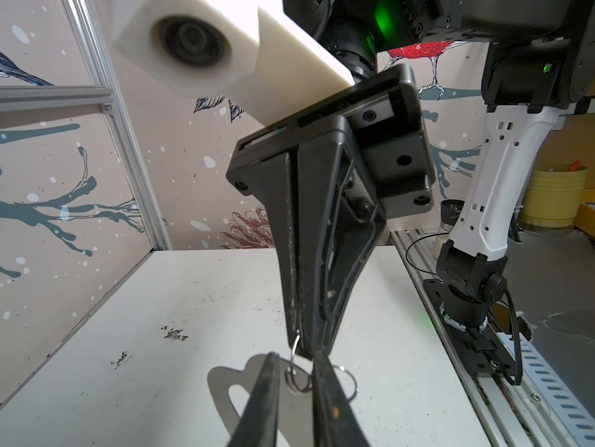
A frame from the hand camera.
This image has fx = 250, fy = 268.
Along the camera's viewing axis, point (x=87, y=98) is 55.4 cm out.
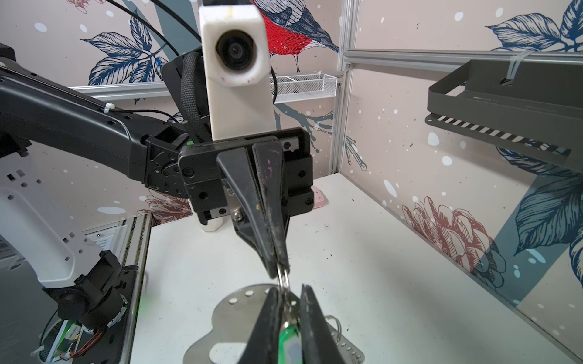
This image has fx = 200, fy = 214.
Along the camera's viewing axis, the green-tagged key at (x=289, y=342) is 8.1 cm out.
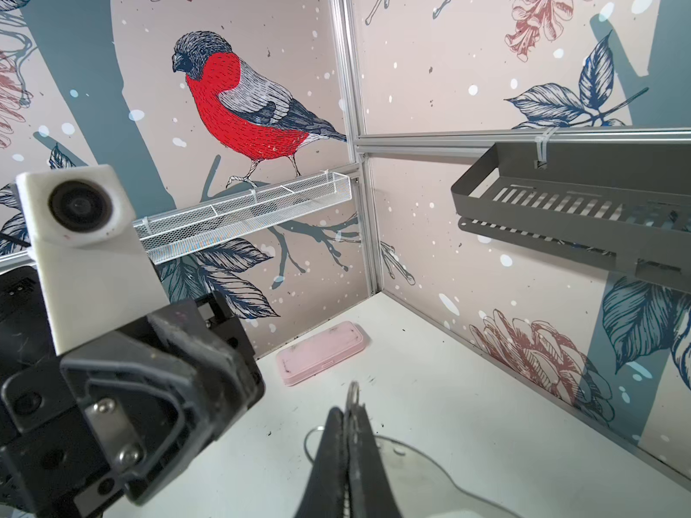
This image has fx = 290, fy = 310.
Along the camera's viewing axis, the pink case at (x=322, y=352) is 67.8 cm out.
